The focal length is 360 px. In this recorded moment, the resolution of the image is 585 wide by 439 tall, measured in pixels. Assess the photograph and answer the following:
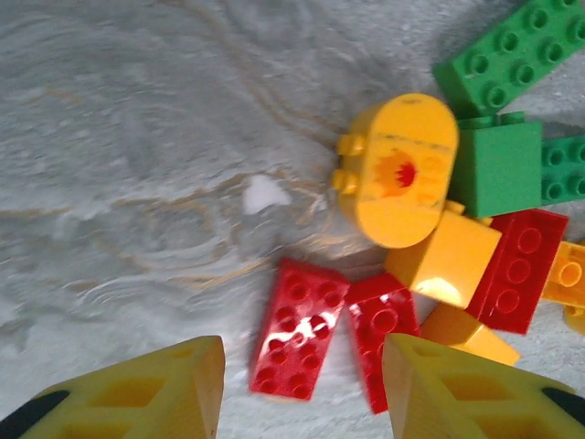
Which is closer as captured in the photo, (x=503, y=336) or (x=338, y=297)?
(x=338, y=297)

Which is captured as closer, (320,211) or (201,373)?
(201,373)

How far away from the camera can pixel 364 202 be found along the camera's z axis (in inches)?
5.75

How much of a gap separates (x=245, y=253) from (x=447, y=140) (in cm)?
10.4

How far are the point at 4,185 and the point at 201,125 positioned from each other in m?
0.09

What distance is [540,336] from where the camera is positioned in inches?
8.43

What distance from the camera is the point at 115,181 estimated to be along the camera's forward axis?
0.16 metres

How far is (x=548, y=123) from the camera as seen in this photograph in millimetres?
187

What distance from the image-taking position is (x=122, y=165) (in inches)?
6.21

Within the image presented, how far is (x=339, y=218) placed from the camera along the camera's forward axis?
0.18m

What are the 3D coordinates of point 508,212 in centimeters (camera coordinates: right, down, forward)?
(10.1, -0.4, 17.0)

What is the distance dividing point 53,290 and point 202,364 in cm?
12.7

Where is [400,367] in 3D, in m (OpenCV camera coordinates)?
(0.023, 0.032, 0.078)

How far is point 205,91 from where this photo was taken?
0.16 metres

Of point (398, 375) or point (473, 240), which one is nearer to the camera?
point (398, 375)

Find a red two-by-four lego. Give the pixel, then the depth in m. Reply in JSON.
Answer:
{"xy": [301, 330], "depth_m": 0.166}

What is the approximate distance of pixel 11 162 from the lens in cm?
15.0

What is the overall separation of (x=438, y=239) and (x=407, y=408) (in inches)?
3.72
